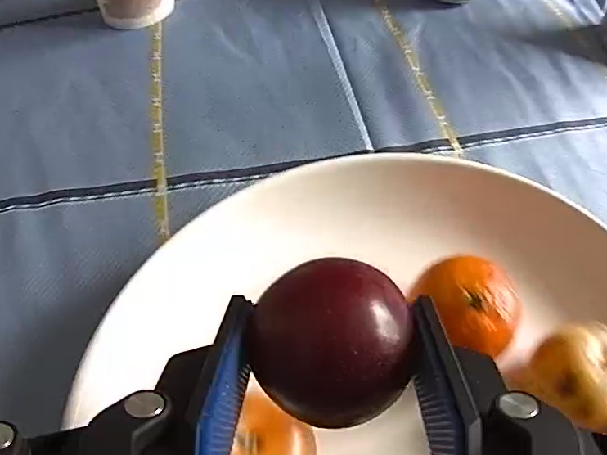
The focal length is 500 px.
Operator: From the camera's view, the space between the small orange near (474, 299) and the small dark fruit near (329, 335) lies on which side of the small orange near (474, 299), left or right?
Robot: left
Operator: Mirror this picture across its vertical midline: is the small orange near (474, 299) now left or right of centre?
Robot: left
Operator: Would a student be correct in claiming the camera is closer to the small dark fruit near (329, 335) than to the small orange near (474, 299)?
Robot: yes
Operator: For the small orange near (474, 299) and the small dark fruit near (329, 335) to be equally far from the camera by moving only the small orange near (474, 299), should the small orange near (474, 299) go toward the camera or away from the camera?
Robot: toward the camera
